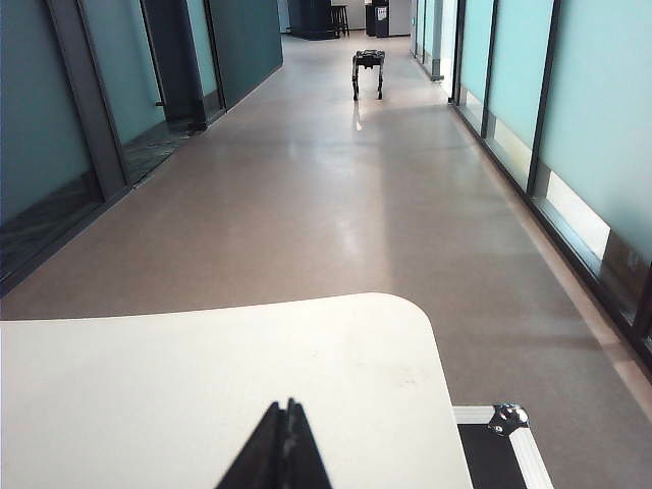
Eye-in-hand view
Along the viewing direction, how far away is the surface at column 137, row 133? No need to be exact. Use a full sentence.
The surface at column 137, row 133 has a depth from the camera of 274 cm.

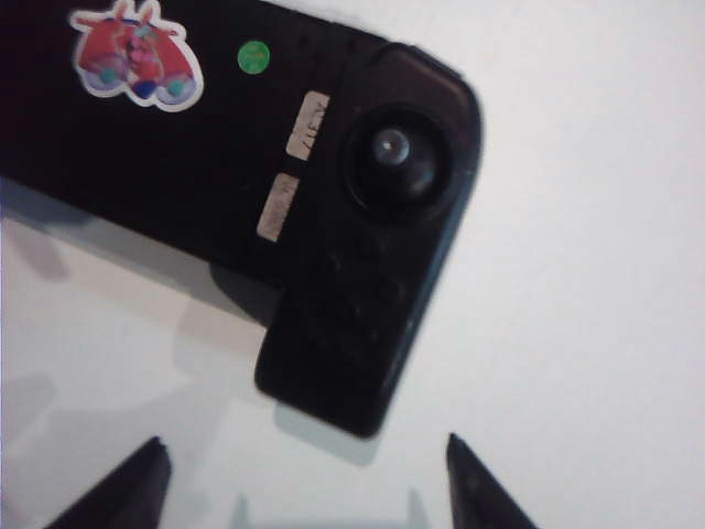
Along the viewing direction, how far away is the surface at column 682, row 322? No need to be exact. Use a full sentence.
The surface at column 682, row 322 has a depth from the camera of 15 cm.

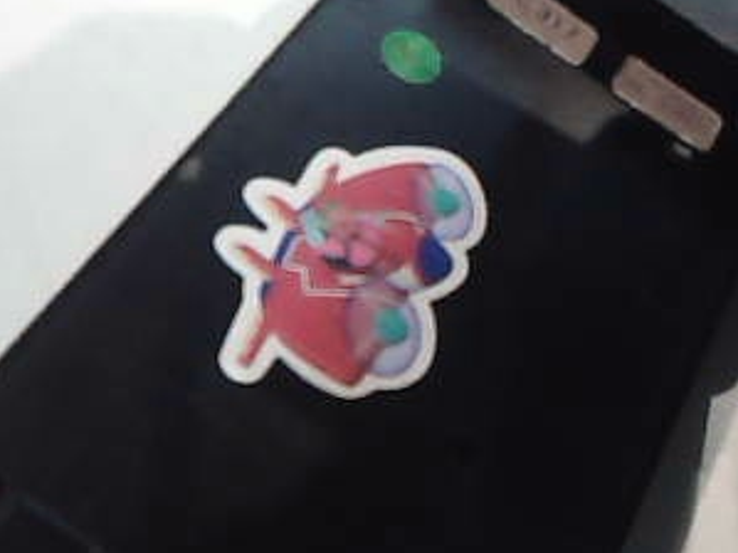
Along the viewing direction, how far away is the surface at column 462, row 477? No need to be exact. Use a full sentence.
The surface at column 462, row 477 has a depth from the camera of 14 cm.

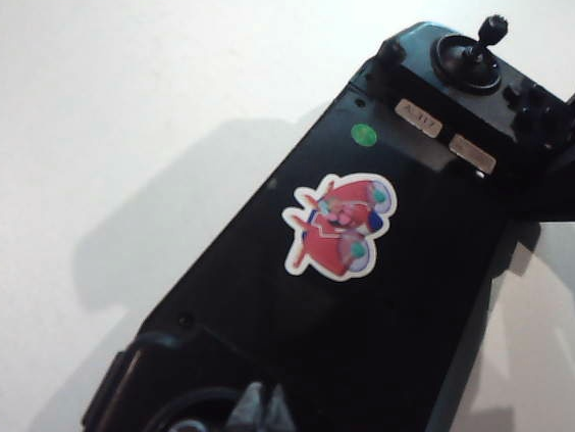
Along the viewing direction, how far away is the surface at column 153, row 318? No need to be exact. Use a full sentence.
The surface at column 153, row 318 has a depth from the camera of 12 cm.

